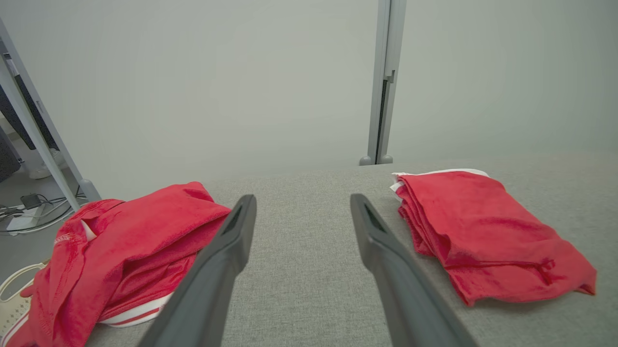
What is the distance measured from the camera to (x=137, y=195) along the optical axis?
0.841 metres

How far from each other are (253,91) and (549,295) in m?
0.714

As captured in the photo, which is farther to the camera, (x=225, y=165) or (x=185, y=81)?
(x=225, y=165)

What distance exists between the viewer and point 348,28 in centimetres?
61.6

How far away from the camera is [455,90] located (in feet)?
2.316

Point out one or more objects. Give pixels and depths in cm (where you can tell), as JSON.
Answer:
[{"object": "slanted frame leg", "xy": [38, 144]}, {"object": "folded garment", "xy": [482, 232], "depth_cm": 21.4}]

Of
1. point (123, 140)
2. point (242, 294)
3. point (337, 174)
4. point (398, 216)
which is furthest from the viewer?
point (123, 140)

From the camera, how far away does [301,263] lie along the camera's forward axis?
259mm

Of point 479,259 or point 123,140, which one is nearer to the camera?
point 479,259

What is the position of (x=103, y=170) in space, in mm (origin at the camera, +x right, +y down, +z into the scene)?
(-694, -48, 783)

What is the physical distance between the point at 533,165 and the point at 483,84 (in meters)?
0.392

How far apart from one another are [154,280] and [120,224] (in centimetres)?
8.4

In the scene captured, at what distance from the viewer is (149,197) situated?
0.303 m

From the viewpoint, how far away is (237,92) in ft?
2.239

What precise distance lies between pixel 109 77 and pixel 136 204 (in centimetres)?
57.5

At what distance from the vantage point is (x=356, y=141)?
0.781 metres

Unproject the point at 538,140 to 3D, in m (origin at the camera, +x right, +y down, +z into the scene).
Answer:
(0.806, -0.153, 0.800)

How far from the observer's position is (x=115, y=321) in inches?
8.26
